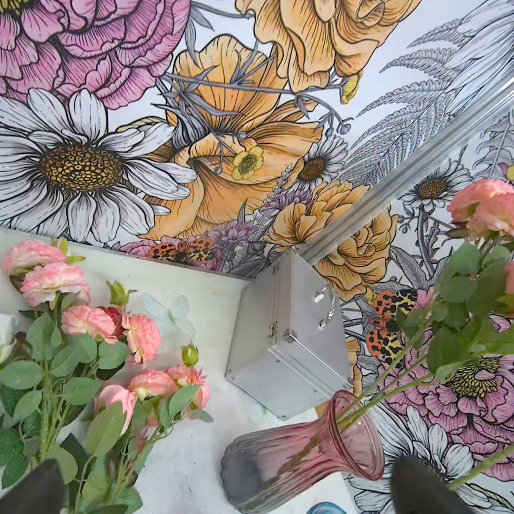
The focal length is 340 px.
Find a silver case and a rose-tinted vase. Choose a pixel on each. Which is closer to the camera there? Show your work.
Silver case: at (290, 368), depth ≈ 57.0 cm
Rose-tinted vase: at (277, 461), depth ≈ 45.4 cm
Depths: 45.4 < 57.0
Answer: rose-tinted vase
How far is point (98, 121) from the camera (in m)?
0.42
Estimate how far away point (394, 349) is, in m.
0.71
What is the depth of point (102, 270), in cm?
55.9
